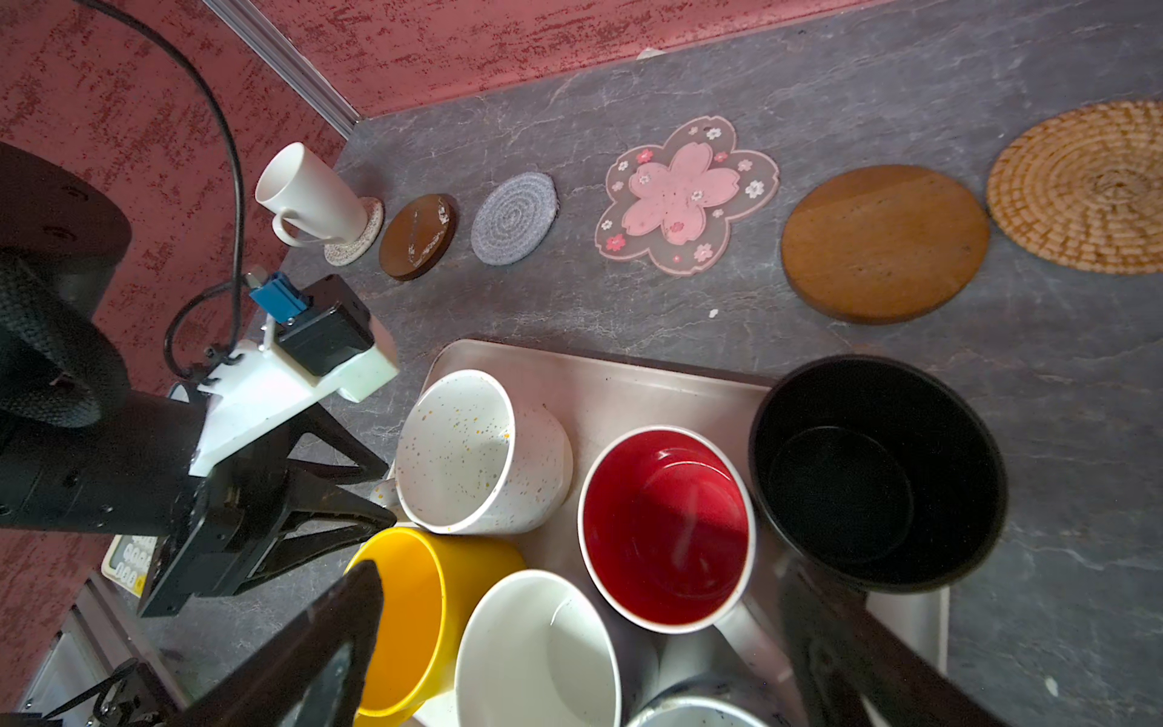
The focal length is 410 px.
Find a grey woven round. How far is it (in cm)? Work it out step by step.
Location: (518, 210)
Endpoints: (477, 255), (552, 181)
Apparent size = sqrt((552 - 477)^2 + (255 - 181)^2) = 105 px
Physical size ≈ 10.7 cm
Depth = focal length * physical size / apparent size = 410 * 10.7 / 105 = 41.8 cm
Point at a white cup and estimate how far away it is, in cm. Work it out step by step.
Location: (300, 188)
Endpoints: (276, 234), (338, 177)
Apparent size = sqrt((338 - 276)^2 + (234 - 177)^2) = 84 px
Physical size ≈ 9.7 cm
Depth = focal length * physical size / apparent size = 410 * 9.7 / 84 = 47.3 cm
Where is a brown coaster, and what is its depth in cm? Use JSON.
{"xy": [886, 235], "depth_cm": 26.4}
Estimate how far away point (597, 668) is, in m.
0.252
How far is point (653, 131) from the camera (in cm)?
40.0
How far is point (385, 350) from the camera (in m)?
0.198
